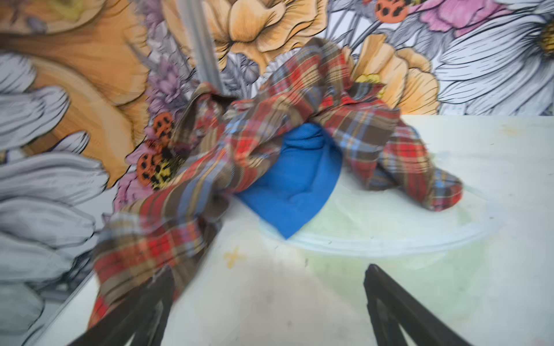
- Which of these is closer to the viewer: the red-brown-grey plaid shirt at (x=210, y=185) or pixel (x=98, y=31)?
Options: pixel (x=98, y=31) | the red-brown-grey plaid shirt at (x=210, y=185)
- the red-brown-grey plaid shirt at (x=210, y=185)
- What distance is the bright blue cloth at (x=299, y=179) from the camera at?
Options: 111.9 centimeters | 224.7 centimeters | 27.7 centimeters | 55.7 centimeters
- 27.7 centimeters
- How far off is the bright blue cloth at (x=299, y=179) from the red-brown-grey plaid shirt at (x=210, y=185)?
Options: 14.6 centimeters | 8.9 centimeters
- 14.6 centimeters
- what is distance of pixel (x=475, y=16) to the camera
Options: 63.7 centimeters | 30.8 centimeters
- 30.8 centimeters
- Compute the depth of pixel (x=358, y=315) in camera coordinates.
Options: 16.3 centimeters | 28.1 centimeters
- 16.3 centimeters
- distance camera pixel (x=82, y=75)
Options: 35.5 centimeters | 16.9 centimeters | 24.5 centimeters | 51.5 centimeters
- 24.5 centimeters
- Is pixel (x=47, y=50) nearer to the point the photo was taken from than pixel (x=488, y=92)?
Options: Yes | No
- Yes
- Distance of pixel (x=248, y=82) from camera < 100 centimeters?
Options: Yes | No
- Yes
